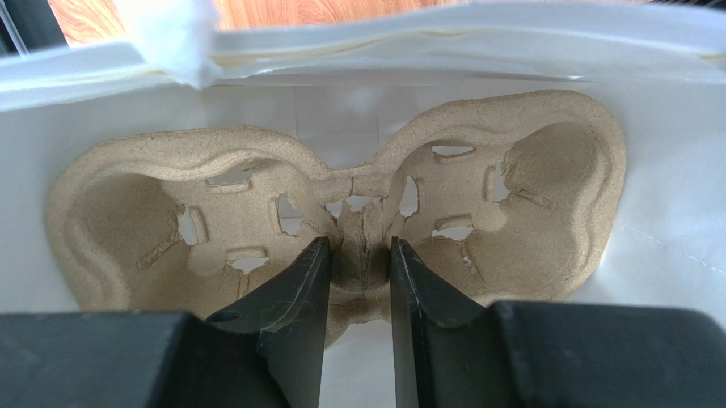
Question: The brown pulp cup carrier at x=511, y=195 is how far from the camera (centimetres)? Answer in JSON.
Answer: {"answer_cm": 17.5}

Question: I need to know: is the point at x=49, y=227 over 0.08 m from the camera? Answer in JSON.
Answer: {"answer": true}

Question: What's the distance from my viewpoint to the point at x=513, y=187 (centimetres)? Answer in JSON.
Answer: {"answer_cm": 17.4}

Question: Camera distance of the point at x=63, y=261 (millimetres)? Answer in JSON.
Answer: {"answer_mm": 127}

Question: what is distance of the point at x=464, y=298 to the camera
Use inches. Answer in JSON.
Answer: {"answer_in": 3.3}

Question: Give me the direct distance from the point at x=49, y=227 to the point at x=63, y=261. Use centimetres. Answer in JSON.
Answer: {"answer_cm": 1.3}

